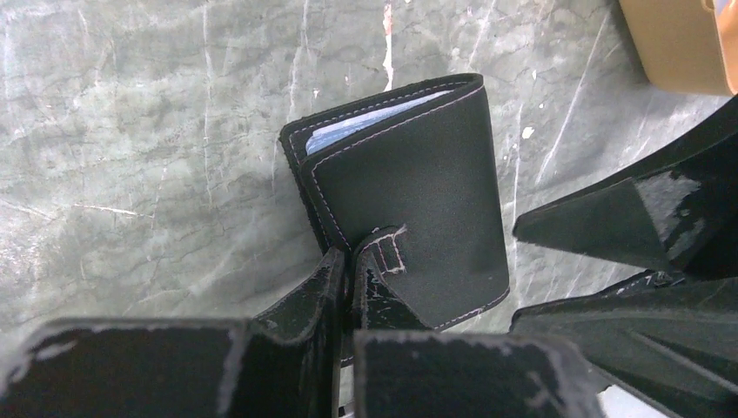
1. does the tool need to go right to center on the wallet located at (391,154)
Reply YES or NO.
YES
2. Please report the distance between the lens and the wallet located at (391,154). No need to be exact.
About 5 inches
